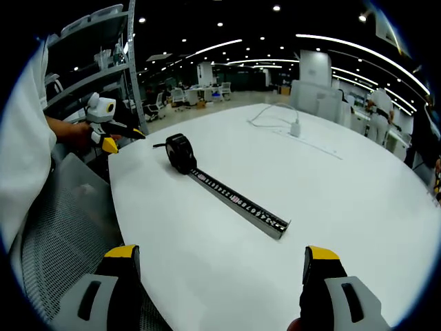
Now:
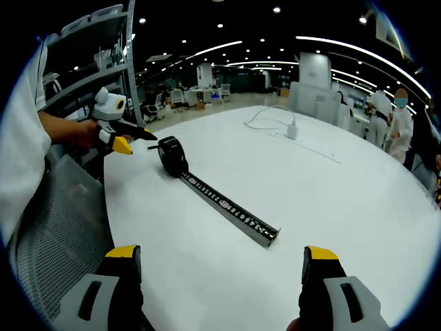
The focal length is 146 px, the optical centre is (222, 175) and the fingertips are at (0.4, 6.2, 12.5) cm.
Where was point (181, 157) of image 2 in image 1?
[189, 154]
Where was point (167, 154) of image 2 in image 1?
[176, 151]
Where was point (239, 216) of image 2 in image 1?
[250, 210]
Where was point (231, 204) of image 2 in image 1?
[242, 199]
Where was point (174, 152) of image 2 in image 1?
[183, 148]
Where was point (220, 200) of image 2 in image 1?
[231, 195]
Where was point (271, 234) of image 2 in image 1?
[282, 227]
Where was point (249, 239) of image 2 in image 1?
[260, 232]
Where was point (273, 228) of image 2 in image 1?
[283, 221]
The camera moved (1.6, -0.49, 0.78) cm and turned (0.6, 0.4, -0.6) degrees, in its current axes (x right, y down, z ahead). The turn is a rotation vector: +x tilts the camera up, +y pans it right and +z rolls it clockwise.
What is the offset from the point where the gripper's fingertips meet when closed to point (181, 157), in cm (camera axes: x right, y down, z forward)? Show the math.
Match in image 1: (189, 154)
Lens distortion: small
Without the rotation = (189, 154) rotated by (-0.6, -0.4, 0.6) degrees = (188, 155)
Parallax in x = 188 - 181 = 7 px, too small to triangulate
Estimated depth ≈ 31.5 cm
Right of the camera ≈ -9.1 cm
Down from the camera ≈ -4.1 cm
From the fingertips = (right, down, depth) - fingertips = (-9.1, -4.1, 31.5) - (0.4, 6.2, 12.5) = (-9.5, -10.3, 19.0) cm
Is that point where the fingertips would close? no
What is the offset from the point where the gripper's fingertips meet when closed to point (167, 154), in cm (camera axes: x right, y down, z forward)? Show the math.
Match in image 1: (176, 151)
Lens distortion: small
Without the rotation = (176, 151) rotated by (-0.6, -0.4, 0.6) degrees = (175, 152)
Parallax in x = 175 - 167 = 8 px, too small to triangulate
Estimated depth ≈ 31.1 cm
Right of the camera ≈ -12.3 cm
Down from the camera ≈ -4.9 cm
From the fingertips = (right, down, depth) - fingertips = (-12.3, -4.9, 31.1) - (0.4, 6.2, 12.5) = (-12.7, -11.1, 18.6) cm
Is that point where the fingertips would close? no
